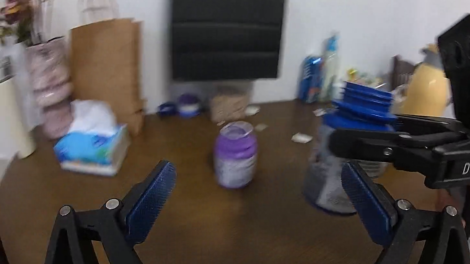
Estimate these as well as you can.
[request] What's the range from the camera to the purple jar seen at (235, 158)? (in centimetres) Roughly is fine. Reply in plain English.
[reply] The purple jar seen at (235, 158) sits 28 centimetres from the camera.
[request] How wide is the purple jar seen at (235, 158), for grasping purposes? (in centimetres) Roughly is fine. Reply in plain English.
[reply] The breadth of the purple jar seen at (235, 158) is about 7 centimetres.
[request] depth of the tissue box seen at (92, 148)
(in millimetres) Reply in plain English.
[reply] In camera coordinates, the tissue box seen at (92, 148) has a depth of 248 millimetres.
